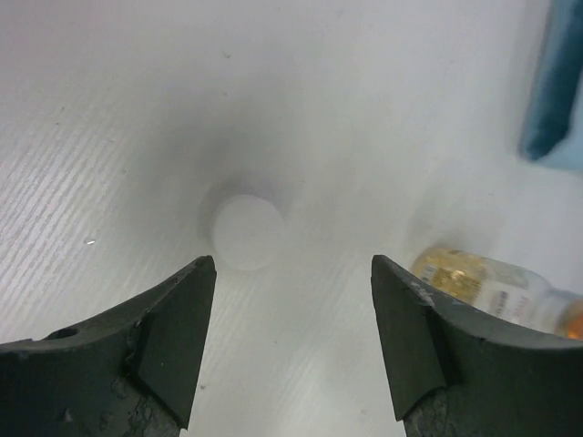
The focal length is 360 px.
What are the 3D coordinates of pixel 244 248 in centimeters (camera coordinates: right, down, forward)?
(-2.8, 1.7, 19.0)

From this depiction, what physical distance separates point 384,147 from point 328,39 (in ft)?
0.238

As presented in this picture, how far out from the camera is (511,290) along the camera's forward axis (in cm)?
18.7

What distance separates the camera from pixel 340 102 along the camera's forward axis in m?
0.209

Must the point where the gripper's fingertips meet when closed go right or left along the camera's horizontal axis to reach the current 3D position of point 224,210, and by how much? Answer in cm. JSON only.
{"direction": "left", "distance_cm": 3.5}

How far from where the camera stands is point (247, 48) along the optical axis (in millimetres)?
185

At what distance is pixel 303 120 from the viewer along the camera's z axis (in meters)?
0.202

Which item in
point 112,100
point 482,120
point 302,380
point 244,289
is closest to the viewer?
point 112,100

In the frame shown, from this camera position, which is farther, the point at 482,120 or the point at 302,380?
the point at 482,120

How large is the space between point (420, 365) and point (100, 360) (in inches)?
2.89

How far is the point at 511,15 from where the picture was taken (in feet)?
0.828

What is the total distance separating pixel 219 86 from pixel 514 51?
220 mm

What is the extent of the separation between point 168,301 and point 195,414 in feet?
0.448

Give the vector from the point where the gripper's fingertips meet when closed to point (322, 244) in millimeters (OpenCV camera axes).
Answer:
(18, -3, 67)

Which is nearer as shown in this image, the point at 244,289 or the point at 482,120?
the point at 244,289

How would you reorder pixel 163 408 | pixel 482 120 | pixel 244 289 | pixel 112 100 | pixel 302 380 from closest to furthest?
1. pixel 163 408
2. pixel 112 100
3. pixel 244 289
4. pixel 302 380
5. pixel 482 120

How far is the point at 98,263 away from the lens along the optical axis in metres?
0.170

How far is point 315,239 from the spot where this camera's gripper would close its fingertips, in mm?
66

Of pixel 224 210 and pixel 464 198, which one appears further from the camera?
pixel 464 198

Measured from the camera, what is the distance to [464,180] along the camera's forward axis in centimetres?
25.4

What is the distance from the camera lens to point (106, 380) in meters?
0.064

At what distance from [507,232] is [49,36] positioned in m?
0.314

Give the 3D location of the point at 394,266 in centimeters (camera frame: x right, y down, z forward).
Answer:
(3.5, 1.7, 12.7)

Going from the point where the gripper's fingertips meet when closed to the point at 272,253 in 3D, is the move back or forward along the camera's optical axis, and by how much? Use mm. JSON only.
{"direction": "forward", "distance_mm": 49}

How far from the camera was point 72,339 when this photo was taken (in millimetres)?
69

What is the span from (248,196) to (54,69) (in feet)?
0.339

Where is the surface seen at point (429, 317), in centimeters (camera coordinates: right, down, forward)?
(3.2, 2.4, 8.5)
